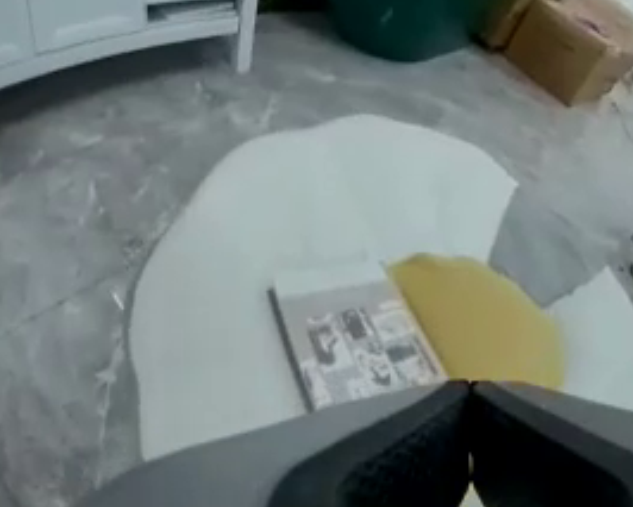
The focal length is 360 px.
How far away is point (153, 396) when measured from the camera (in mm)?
407

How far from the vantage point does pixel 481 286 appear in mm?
539

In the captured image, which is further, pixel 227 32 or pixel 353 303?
pixel 227 32

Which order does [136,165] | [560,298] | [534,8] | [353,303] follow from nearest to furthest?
1. [353,303]
2. [560,298]
3. [136,165]
4. [534,8]

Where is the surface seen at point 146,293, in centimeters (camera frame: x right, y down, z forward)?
(-20.9, 5.0, 46.6)

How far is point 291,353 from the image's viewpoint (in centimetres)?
45.2

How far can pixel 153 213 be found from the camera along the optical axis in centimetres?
81.5

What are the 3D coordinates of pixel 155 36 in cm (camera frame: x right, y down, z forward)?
(-46.2, -54.0, 90.4)

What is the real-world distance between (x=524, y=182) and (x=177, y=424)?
1.169 meters

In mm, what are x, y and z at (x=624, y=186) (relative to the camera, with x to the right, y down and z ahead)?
(1351, -286, 1189)

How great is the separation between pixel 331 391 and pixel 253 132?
0.794 m

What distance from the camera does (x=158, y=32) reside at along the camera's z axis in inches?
35.35

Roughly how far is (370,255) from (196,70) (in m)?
0.928

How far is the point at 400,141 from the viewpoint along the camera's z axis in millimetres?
726

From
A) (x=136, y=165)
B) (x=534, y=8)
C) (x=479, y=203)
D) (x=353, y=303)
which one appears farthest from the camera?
(x=534, y=8)

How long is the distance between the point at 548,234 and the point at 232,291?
0.615m

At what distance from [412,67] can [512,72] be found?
737 millimetres

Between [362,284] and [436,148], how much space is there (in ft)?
1.388

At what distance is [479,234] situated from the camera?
2.151 feet

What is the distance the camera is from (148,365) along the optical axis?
425 millimetres

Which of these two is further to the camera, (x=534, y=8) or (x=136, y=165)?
(x=534, y=8)

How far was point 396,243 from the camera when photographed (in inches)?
23.67

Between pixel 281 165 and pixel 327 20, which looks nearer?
pixel 281 165
